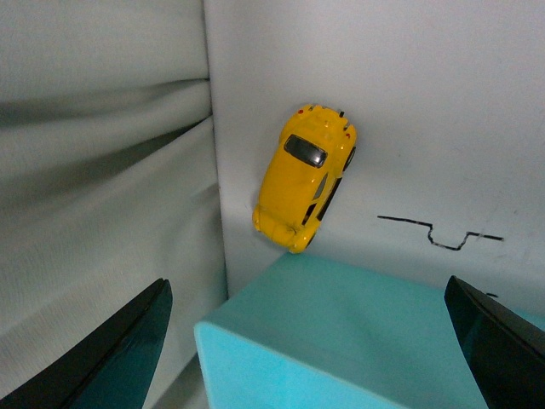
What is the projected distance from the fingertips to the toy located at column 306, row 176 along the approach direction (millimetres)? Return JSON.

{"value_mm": 109}

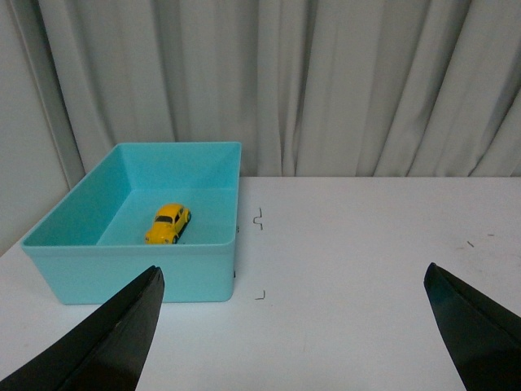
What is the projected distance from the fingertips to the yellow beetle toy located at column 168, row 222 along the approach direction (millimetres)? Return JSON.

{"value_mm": 318}

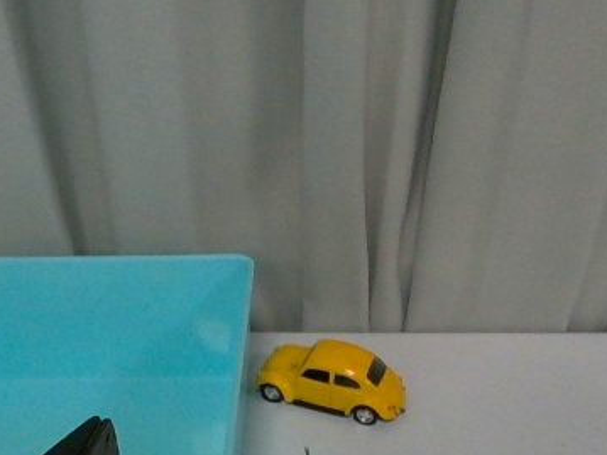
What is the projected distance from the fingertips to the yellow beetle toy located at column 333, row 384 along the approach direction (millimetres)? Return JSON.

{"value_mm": 287}

